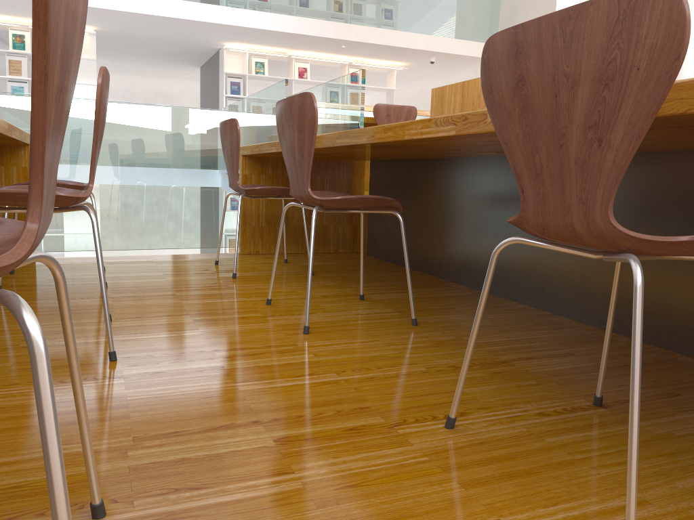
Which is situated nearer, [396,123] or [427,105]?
[396,123]

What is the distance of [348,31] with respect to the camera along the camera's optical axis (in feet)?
27.2

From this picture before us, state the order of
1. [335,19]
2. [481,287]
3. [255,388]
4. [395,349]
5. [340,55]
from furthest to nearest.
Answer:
[340,55], [335,19], [481,287], [395,349], [255,388]

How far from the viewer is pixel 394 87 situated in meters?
10.0

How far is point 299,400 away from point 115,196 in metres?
2.28

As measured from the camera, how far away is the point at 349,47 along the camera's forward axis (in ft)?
28.8

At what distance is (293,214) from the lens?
3503mm

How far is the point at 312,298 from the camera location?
7.37 feet

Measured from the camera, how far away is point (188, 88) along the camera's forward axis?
12.7 m

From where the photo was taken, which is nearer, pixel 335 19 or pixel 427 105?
pixel 335 19

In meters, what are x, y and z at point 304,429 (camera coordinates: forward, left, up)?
(1.09, 0.08, -0.31)

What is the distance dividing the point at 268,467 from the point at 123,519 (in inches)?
9.1

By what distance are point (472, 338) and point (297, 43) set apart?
8.29 meters

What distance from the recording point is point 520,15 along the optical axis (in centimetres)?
887

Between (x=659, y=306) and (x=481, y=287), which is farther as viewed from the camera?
(x=481, y=287)

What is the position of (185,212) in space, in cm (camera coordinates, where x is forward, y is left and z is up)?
(330, 89, 26)

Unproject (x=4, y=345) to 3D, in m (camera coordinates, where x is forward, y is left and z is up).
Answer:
(1.53, 0.87, -0.22)

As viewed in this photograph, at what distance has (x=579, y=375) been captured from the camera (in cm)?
145

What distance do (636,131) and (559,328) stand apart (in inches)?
50.1

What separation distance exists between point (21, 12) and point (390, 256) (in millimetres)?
6649

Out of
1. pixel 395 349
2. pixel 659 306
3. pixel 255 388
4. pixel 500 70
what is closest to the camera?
pixel 500 70

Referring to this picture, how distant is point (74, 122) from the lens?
2987 millimetres

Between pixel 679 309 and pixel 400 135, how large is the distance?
912 mm
